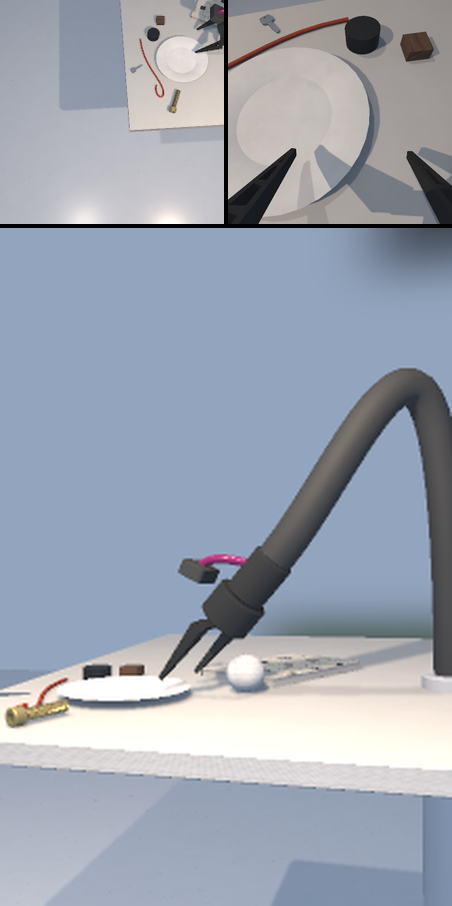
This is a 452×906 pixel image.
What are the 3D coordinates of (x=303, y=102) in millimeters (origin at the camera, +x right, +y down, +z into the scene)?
(-43, -11, 193)

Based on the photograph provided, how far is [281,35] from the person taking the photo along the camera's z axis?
0.834 ft

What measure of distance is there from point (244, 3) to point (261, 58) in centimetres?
199.3

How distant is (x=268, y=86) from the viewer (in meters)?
0.209

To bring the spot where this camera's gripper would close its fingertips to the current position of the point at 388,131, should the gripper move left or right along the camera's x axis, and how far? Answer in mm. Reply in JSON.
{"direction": "right", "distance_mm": 42}

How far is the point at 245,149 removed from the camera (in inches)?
6.92

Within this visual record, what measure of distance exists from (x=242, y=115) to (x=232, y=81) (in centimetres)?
4.8

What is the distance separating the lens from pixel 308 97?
0.195 meters

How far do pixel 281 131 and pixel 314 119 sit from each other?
3.8cm

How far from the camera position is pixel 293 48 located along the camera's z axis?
218mm

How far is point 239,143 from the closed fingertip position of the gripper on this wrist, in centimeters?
12.4

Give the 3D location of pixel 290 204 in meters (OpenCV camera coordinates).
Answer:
(-0.042, 0.079, 0.139)

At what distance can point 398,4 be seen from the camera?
25.8 centimetres

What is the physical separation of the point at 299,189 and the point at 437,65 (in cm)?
21.3

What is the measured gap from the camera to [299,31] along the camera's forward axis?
245mm

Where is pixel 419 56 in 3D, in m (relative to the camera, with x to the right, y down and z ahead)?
(0.102, -0.072, 0.200)

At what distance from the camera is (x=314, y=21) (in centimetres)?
26.1

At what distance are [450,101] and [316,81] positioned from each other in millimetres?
160

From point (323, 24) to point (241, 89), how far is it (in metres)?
0.149

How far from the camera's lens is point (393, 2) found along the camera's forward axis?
262 millimetres
